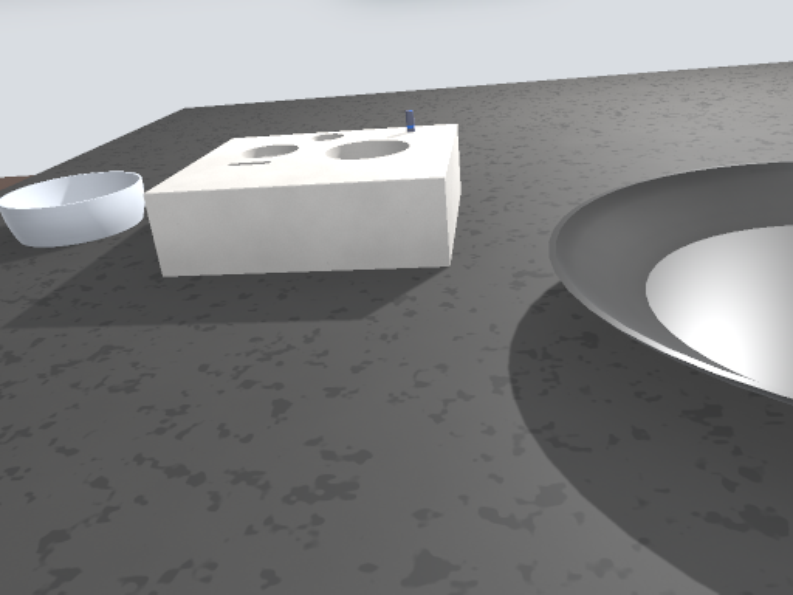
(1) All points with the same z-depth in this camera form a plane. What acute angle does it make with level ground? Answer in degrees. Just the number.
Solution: 66
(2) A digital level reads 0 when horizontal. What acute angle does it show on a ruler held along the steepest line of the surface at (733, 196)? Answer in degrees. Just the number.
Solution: 30
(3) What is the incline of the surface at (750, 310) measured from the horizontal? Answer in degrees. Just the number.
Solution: 0
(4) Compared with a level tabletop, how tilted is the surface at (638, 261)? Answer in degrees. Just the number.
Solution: 28
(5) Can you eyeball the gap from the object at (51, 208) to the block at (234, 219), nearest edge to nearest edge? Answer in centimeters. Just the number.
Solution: 6
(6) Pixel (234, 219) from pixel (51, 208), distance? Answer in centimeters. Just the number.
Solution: 15
